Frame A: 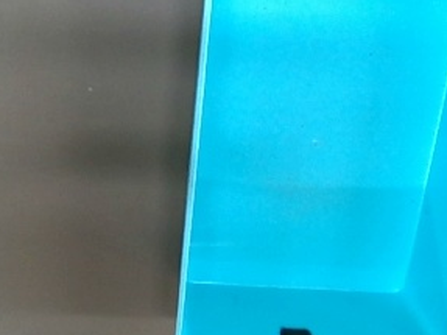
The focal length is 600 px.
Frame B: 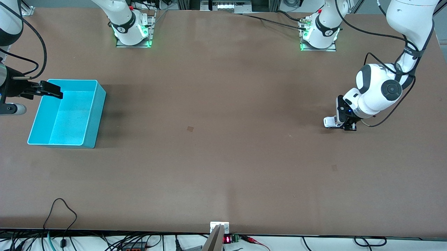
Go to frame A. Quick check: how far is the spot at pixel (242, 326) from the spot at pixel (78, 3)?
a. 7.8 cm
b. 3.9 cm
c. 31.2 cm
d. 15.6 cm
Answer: c. 31.2 cm
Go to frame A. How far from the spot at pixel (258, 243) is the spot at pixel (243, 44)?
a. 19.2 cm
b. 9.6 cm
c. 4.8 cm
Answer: a. 19.2 cm
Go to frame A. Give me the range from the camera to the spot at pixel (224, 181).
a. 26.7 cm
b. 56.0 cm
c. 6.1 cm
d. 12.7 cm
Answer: b. 56.0 cm
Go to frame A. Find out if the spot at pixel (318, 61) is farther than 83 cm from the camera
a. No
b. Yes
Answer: a. No
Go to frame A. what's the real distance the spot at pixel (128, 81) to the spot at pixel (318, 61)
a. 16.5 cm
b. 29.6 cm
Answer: a. 16.5 cm
